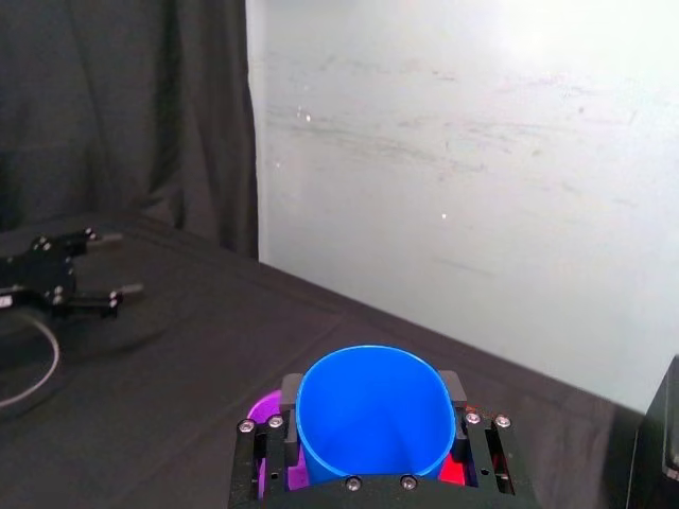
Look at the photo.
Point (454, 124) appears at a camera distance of 27.6 inches.
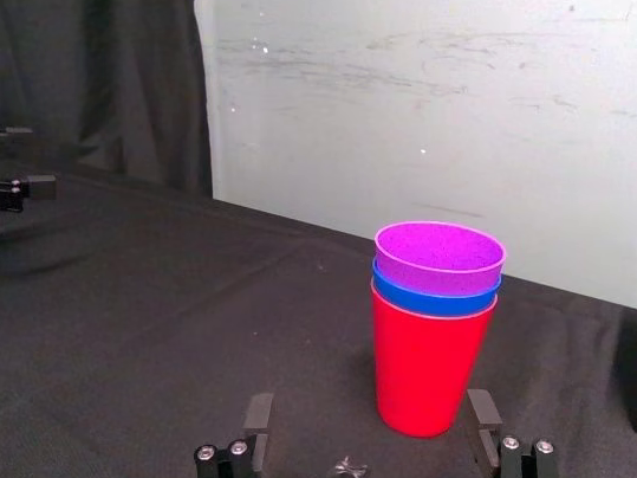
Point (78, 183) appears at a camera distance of 26.4 inches.
